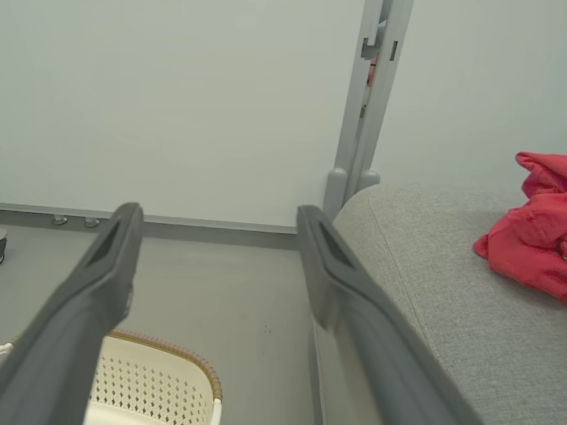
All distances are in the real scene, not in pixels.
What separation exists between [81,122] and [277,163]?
0.430 m

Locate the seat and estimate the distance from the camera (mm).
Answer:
(489, 342), 330 mm

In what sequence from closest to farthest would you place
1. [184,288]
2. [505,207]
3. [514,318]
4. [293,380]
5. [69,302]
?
1. [69,302]
2. [514,318]
3. [505,207]
4. [293,380]
5. [184,288]

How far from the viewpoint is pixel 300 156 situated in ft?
2.714

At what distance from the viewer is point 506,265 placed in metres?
0.370

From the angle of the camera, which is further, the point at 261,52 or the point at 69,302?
the point at 261,52

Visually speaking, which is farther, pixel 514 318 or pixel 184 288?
pixel 184 288

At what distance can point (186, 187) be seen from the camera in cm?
84.4

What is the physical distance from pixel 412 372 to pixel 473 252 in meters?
0.385

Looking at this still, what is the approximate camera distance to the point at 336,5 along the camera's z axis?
27.05 inches

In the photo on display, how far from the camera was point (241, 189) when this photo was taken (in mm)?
857

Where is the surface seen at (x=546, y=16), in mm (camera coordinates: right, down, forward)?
(449, -338, 721)

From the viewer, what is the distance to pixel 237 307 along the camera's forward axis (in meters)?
0.776

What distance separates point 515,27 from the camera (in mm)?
727

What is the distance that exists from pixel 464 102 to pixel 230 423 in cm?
69.7

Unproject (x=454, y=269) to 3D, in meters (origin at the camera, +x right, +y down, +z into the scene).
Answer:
(0.156, 0.052, 0.401)

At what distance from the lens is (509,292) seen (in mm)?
369

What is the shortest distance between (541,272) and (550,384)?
88 mm
